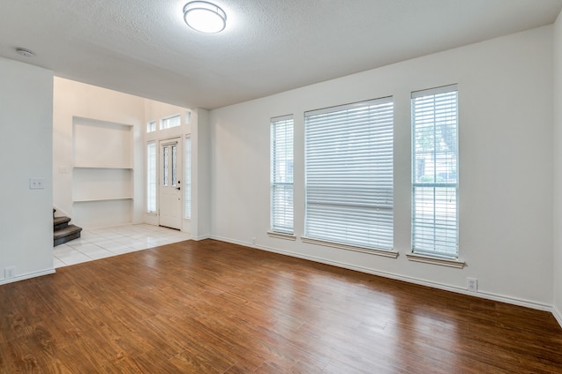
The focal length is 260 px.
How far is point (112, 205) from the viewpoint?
6.84 meters

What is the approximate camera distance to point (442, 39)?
2.66 meters

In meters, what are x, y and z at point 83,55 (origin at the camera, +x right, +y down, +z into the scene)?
(-2.23, -1.49, 2.95)

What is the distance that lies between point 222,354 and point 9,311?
2.21 metres

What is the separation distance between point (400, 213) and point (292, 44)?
7.60 feet

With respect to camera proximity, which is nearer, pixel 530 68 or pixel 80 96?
pixel 530 68

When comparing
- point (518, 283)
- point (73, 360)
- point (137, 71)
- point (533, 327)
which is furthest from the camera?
point (137, 71)

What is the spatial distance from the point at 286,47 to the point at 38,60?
296cm

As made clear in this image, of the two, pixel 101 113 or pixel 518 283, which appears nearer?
pixel 518 283

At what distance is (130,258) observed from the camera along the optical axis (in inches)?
164

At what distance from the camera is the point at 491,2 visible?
2.10 m

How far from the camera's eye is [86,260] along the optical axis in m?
4.03

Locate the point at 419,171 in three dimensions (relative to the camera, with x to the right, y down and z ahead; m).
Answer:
(1.64, -0.18, 3.09)

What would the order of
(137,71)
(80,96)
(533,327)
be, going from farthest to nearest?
(80,96) > (137,71) > (533,327)

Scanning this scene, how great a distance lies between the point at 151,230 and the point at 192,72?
429 cm

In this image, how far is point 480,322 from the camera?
88.9 inches

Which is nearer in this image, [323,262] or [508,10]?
[508,10]

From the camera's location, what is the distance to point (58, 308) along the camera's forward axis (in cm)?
253

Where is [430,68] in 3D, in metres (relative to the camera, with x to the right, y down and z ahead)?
(1.71, -1.36, 2.99)

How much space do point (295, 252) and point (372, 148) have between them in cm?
200

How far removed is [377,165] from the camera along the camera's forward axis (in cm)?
340

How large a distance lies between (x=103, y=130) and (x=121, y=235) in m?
2.82

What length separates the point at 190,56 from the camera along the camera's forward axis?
9.89 ft
